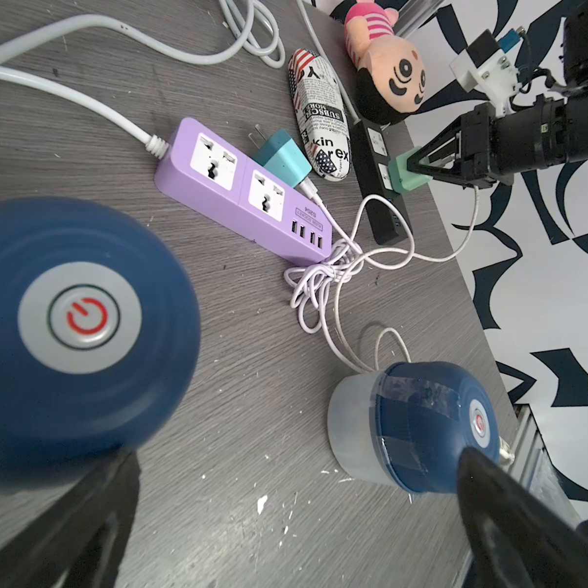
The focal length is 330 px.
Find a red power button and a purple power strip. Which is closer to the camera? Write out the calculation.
Red power button: pixel (90, 301), depth ≈ 9.2 cm
Purple power strip: pixel (208, 174), depth ≈ 24.2 cm
Compare the depths: 9.2 < 24.2
Closer: red power button
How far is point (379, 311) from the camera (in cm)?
39.7
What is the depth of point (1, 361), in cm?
7.6
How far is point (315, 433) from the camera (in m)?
0.280
